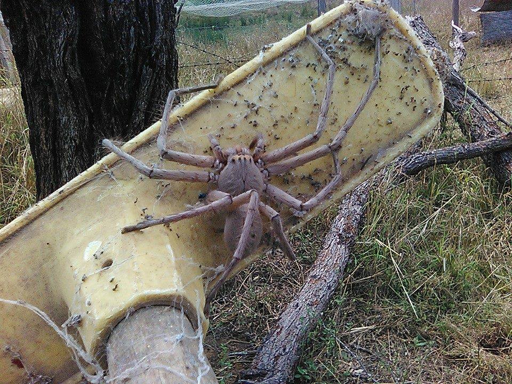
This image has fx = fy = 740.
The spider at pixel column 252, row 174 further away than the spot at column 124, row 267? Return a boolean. True
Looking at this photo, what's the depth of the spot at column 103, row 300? ~33.7 cm.
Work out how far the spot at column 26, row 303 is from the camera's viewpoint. ~37.1 cm.
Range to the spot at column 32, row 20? ~42.1 cm.
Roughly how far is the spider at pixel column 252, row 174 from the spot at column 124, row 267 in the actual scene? ~9.2 cm.
